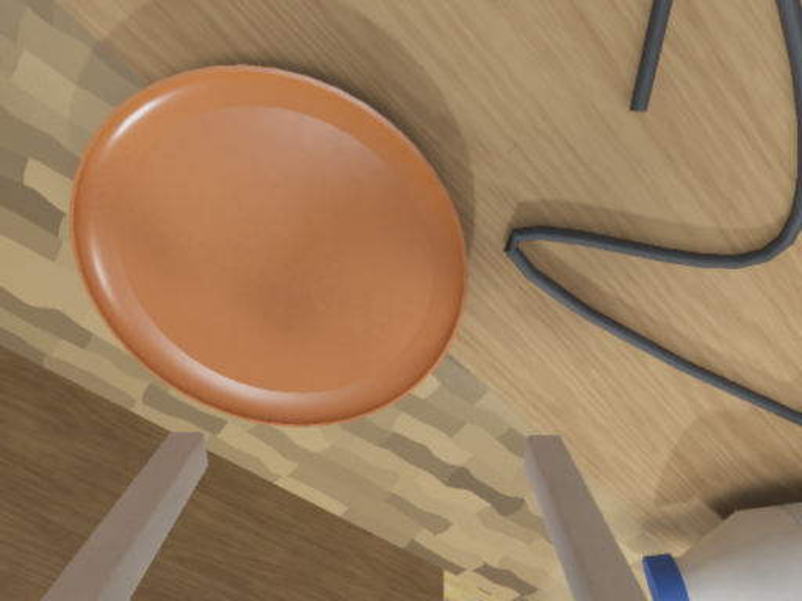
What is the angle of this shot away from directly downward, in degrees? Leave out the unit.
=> 30
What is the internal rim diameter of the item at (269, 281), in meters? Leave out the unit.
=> 0.154
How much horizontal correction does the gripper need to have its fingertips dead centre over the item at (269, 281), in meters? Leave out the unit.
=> 0.053
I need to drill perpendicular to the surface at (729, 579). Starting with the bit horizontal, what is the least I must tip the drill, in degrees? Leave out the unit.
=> 24
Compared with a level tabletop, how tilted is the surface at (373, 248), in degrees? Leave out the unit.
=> 0
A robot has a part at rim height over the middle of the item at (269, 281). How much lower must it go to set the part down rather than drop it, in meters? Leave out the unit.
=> 0.008
